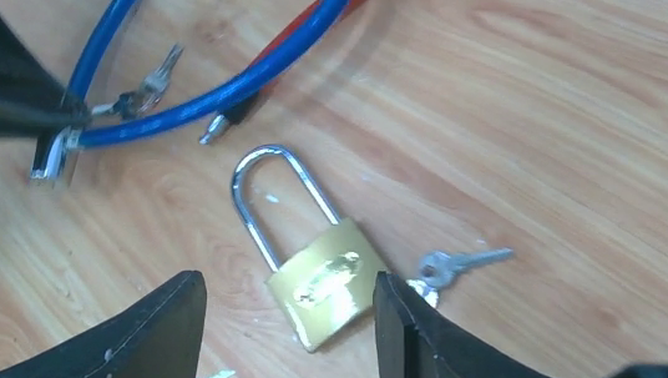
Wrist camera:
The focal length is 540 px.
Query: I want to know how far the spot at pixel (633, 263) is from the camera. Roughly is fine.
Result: 9 in.
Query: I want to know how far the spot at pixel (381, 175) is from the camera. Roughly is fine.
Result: 11 in.
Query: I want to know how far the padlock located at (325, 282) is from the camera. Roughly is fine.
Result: 10 in.
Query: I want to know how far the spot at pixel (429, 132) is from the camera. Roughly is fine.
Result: 11 in.
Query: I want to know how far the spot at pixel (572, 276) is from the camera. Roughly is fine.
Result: 10 in.
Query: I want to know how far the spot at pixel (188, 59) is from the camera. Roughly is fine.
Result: 14 in.
